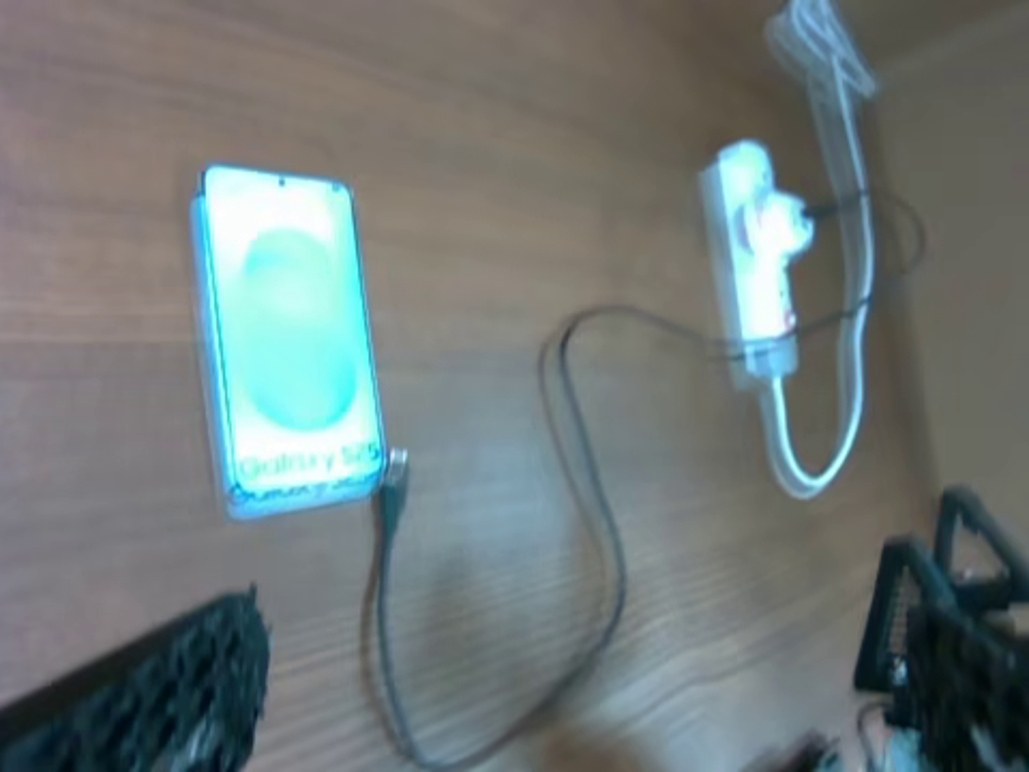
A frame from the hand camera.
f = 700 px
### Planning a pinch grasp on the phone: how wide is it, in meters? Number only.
0.073

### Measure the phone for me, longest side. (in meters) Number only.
0.154

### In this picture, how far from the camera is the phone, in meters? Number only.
0.312

